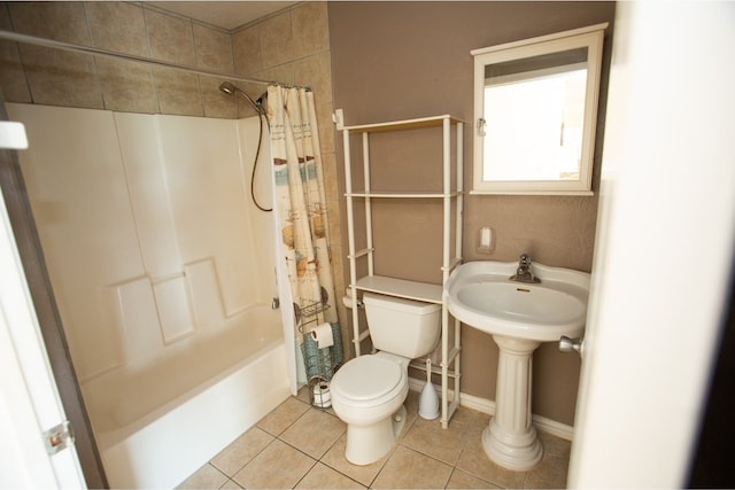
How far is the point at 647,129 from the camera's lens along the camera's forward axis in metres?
0.28

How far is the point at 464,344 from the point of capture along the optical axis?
1.95 metres

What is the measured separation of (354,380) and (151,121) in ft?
6.54

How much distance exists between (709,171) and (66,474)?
3.49 feet

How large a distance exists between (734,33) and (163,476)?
2163 millimetres

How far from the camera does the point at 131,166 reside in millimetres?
1996

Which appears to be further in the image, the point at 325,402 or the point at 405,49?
the point at 325,402

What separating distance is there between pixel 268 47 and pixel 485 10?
1.41m

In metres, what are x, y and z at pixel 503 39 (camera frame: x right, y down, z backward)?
(0.63, -0.95, -1.51)

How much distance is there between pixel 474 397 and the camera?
1985 mm

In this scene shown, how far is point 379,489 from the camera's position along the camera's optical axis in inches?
59.8

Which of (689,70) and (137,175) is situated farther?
(137,175)

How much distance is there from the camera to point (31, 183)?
1633 mm

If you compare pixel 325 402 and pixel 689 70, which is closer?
pixel 689 70

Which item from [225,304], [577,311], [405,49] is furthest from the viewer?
[225,304]

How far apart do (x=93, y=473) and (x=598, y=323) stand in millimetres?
1397

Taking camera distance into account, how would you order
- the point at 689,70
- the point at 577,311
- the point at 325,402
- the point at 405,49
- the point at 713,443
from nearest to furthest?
the point at 689,70 < the point at 713,443 < the point at 577,311 < the point at 405,49 < the point at 325,402

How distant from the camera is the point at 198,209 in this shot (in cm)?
235

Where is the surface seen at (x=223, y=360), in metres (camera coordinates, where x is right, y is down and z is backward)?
(-1.01, 0.82, -2.31)

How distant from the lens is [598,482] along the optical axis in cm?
37

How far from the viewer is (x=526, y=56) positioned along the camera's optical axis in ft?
4.82

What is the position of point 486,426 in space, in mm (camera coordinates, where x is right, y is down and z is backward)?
(674, 1029, -1859)

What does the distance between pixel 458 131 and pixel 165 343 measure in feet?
7.41
